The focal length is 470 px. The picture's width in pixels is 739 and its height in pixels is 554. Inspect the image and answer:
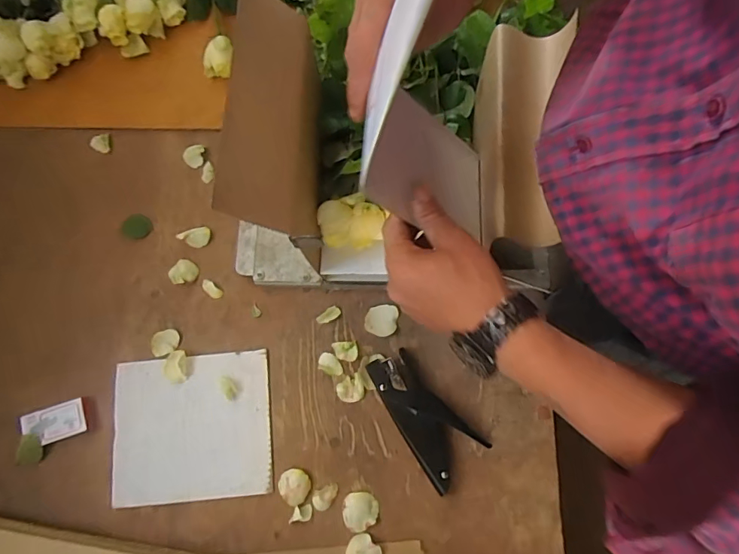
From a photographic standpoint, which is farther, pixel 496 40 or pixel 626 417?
pixel 496 40

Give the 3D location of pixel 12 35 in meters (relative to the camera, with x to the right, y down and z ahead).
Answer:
(-0.436, -0.296, 0.571)

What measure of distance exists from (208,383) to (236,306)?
0.304 ft

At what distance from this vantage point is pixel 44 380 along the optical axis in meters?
0.53

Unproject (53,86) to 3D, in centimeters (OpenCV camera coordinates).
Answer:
(-41.4, -24.9, 61.1)

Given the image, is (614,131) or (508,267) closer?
(614,131)

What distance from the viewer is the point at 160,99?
612 mm

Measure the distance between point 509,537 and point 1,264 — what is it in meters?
0.67

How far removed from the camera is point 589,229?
30.6 centimetres

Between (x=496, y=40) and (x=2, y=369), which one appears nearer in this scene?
(x=496, y=40)

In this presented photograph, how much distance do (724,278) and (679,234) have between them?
0.131 feet

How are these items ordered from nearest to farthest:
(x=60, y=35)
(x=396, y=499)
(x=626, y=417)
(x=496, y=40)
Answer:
1. (x=626, y=417)
2. (x=496, y=40)
3. (x=396, y=499)
4. (x=60, y=35)

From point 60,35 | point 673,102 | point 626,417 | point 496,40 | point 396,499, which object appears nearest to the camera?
point 673,102

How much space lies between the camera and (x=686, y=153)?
247 millimetres

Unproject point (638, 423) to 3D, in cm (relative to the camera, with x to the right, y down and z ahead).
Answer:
(16.1, 8.7, 27.9)

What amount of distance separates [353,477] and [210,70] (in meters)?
0.53

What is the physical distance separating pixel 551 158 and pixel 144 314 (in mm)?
475

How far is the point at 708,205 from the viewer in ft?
0.71

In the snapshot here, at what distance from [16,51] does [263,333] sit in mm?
470

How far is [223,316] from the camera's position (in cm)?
55.2

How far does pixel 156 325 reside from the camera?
0.55 m

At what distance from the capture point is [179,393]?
0.53 m

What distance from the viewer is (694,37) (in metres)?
0.26
